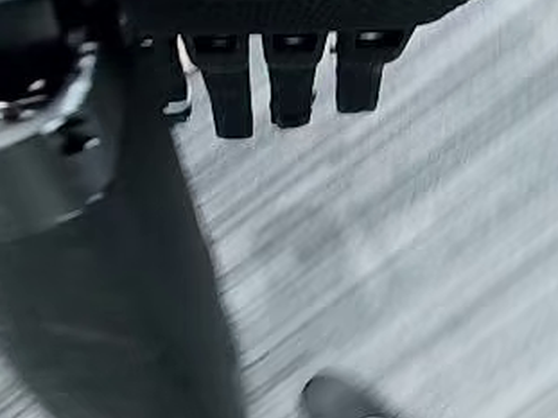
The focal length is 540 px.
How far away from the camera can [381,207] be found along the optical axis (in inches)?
23.37

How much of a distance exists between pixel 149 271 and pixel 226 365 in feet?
0.10

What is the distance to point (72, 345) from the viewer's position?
6.9 cm

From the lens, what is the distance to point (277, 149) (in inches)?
24.57

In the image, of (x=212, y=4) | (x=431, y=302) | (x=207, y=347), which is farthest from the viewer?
(x=431, y=302)

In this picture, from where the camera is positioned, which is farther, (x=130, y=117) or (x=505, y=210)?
(x=505, y=210)

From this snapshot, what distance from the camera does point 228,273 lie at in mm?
596

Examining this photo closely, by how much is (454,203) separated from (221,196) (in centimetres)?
25.1

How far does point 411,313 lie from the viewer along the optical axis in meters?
0.56

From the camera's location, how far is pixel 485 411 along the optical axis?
1.762 feet

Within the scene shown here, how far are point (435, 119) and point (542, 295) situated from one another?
0.21m

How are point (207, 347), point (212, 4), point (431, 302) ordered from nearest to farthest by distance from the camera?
point (212, 4) < point (207, 347) < point (431, 302)

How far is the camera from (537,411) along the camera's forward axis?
0.53 m

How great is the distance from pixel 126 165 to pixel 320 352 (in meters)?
0.53

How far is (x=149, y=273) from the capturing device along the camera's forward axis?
0.07 metres

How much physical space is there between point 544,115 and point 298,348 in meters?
0.36

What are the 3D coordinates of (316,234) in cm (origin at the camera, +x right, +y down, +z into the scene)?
(3.9, 2.6, 59.5)

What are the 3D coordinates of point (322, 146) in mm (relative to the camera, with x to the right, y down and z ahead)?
(47, -72, 618)

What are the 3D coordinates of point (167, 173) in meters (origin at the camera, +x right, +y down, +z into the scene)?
(-0.014, -0.005, 0.067)

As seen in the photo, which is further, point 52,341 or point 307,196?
point 307,196

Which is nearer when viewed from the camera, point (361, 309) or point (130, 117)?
point (130, 117)

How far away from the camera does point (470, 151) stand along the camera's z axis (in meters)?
0.60

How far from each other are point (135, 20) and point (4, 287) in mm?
34
